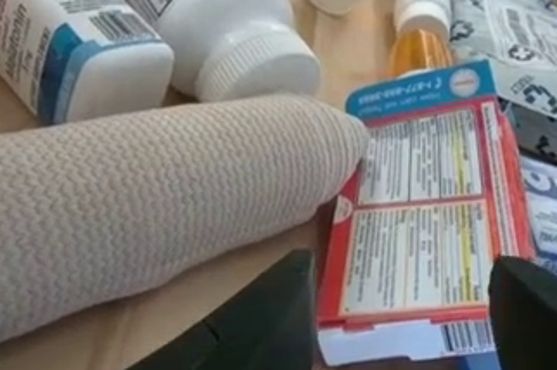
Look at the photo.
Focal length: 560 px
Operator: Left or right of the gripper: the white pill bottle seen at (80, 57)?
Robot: Left!
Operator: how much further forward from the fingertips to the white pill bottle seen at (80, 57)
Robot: 8.7 centimeters more.
